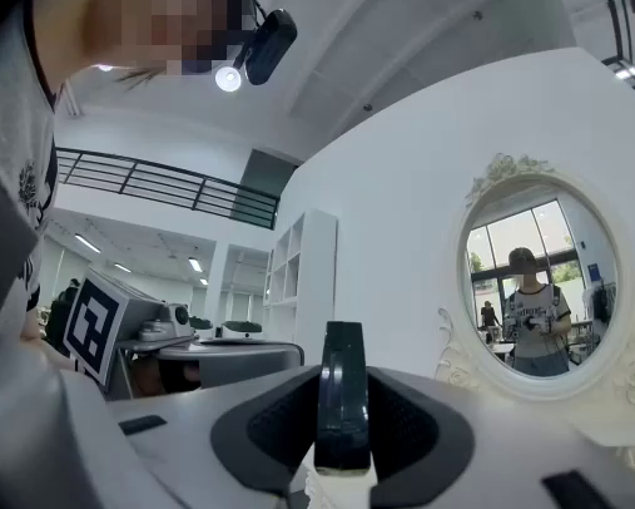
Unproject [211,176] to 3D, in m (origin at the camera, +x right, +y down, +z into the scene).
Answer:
(-2.193, -1.594, 3.614)

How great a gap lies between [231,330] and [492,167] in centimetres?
263.8

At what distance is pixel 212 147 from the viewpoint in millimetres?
3817

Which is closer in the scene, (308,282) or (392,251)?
(392,251)

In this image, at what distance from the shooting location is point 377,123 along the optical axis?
1.239 meters

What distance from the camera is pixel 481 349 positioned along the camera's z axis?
362 mm

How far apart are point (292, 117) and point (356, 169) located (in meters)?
3.769

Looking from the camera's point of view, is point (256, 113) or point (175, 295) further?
point (175, 295)

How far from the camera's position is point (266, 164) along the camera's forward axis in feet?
13.899

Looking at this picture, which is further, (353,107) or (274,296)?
(353,107)

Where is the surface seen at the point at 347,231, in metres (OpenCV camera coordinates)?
(0.190, -0.151, 1.206)

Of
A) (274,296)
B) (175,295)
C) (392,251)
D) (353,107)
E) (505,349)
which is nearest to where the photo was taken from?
(505,349)

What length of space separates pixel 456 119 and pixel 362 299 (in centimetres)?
96.5

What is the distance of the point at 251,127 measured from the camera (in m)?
3.874

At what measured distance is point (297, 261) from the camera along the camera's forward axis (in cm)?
132.7

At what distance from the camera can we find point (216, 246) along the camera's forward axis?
310.0 centimetres

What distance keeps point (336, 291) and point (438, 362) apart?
73.8 centimetres

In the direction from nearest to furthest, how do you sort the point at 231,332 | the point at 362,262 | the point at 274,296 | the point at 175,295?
the point at 362,262 < the point at 274,296 < the point at 231,332 < the point at 175,295

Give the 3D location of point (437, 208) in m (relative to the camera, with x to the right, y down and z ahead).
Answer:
(0.458, -0.187, 0.636)

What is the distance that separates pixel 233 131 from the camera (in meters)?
3.838

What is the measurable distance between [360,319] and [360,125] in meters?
1.604

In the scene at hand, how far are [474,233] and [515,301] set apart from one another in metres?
0.250

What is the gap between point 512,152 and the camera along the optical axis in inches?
14.85
